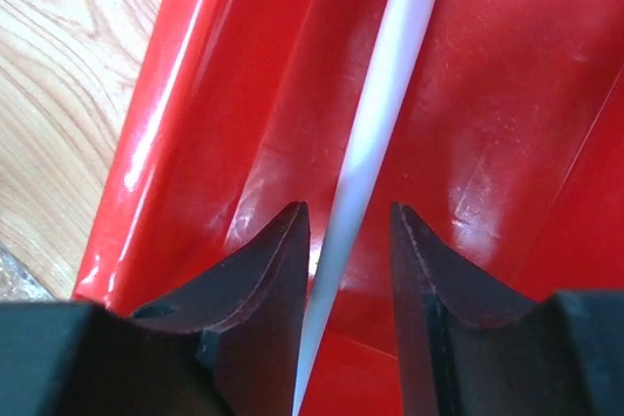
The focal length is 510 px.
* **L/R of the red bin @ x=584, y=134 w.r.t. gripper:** right
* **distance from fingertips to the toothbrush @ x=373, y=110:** 3.6 centimetres
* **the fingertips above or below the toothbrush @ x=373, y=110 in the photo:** below
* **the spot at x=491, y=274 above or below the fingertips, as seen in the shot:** below
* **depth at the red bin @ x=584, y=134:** 16.1 centimetres
